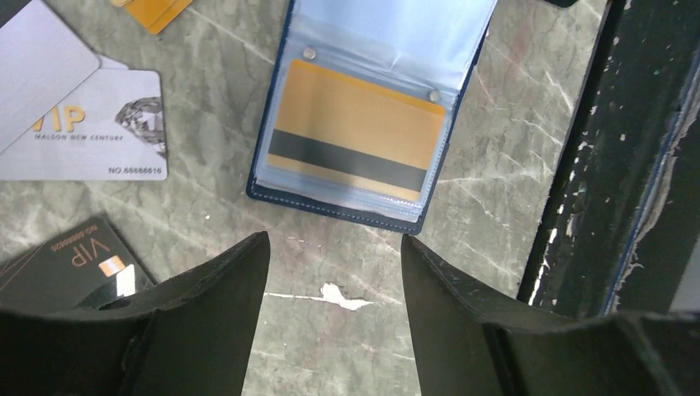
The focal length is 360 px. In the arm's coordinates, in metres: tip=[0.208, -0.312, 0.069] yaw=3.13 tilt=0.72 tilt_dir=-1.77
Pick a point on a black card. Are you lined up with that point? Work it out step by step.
Black card: at (78, 271)
Going straight down, the gripper lands at: (323, 213)
Error right in the picture ≈ -0.130 m
Error up in the picture ≈ -0.030 m
Picture right, in the arm's axes = (cos(yaw), sin(yaw)) = (cos(3.13), sin(3.13)) = (-1.000, 0.012)
Picture up, in the arm's axes = (-sin(yaw), cos(yaw)) = (-0.012, -1.000)
Move = error right × picture right + error up × picture up = -0.130 × (-1.000, 0.012) + (-0.030) × (-0.012, -1.000) = (0.130, 0.028) m
Target = tip + move = (0.208, -0.312) + (0.130, 0.028) = (0.338, -0.284) m
Length of the move = √(0.130² + 0.028²) = 0.133 m
Lined up (within 0.02 m)? 0.133 ≥ 0.02, so no
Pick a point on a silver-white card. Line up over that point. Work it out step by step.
Silver-white card: at (96, 140)
Going straight down, the gripper lands at: (323, 213)
Error right in the picture ≈ -0.112 m
Error up in the picture ≈ 0.040 m
Picture right, in the arm's axes = (cos(yaw), sin(yaw)) = (cos(3.13), sin(3.13)) = (-1.000, 0.012)
Picture up, in the arm's axes = (-sin(yaw), cos(yaw)) = (-0.012, -1.000)
Move = error right × picture right + error up × picture up = -0.112 × (-1.000, 0.012) + 0.040 × (-0.012, -1.000) = (0.112, -0.041) m
Target = tip + move = (0.208, -0.312) + (0.112, -0.041) = (0.320, -0.353) m
Length of the move = √(0.112² + (-0.041)²) = 0.119 m
Lined up to begin with (within 0.02 m)? 0.119 ≥ 0.02, so no
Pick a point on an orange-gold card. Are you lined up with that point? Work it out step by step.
Orange-gold card: at (356, 134)
Going straight down, the gripper lands at: (323, 213)
Error right in the picture ≈ 0.016 m
Error up in the picture ≈ 0.044 m
Picture right, in the arm's axes = (cos(yaw), sin(yaw)) = (cos(3.13), sin(3.13)) = (-1.000, 0.012)
Picture up, in the arm's axes = (-sin(yaw), cos(yaw)) = (-0.012, -1.000)
Move = error right × picture right + error up × picture up = 0.016 × (-1.000, 0.012) + 0.044 × (-0.012, -1.000) = (-0.017, -0.044) m
Target = tip + move = (0.208, -0.312) + (-0.017, -0.044) = (0.191, -0.356) m
Length of the move = √((-0.017)² + (-0.044)²) = 0.047 m
Lined up (within 0.02 m)? 0.047 ≥ 0.02, so no
